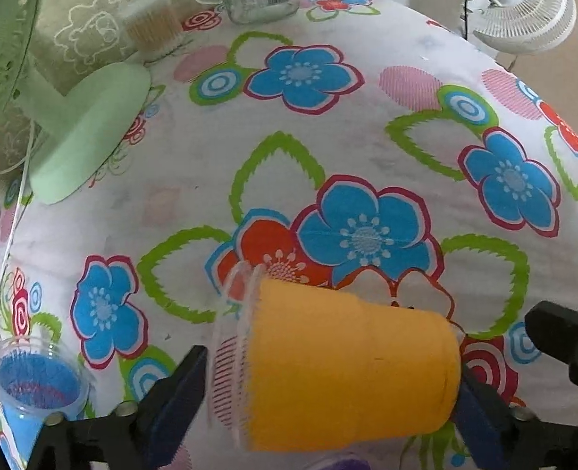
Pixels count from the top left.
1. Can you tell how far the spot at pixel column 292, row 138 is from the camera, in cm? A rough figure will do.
18 centimeters.
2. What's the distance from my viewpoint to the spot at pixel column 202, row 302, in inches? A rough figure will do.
6 inches.
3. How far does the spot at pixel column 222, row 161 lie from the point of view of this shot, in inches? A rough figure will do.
7 inches.
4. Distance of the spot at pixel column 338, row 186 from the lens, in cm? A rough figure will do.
16 centimeters.
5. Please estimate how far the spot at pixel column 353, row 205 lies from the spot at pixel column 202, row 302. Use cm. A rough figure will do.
10 centimeters.
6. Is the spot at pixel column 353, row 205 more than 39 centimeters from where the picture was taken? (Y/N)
N.
